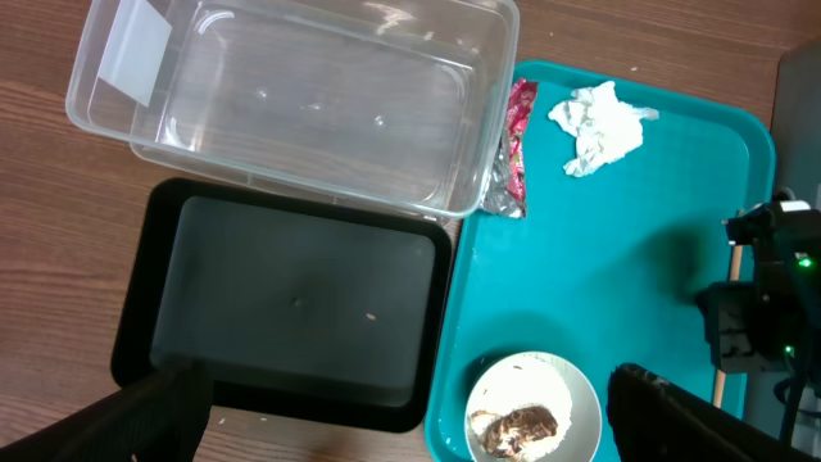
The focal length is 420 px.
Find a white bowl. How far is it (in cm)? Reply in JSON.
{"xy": [497, 389], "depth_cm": 39.0}
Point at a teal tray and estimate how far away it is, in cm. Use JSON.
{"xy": [580, 276], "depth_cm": 41.7}
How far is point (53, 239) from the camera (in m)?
0.386
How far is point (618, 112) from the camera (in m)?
0.403
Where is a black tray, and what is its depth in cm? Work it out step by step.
Pixel: (291, 306)
Endpoints: (131, 280), (438, 333)
Size in the image = sqrt((438 - 131)^2 + (333 - 280)^2) = 312 px
True size ≈ 27.6 cm
Depth = focal length * true size / size in the image = 420 * 27.6 / 312 = 37.2 cm
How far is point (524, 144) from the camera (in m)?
0.423
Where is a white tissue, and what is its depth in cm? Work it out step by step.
Pixel: (599, 119)
Endpoints: (584, 89), (620, 159)
Size in the image = sqrt((620 - 584)^2 + (159 - 89)^2) = 79 px
True size ≈ 7.7 cm
Depth = focal length * true size / size in the image = 420 * 7.7 / 79 = 40.9 cm
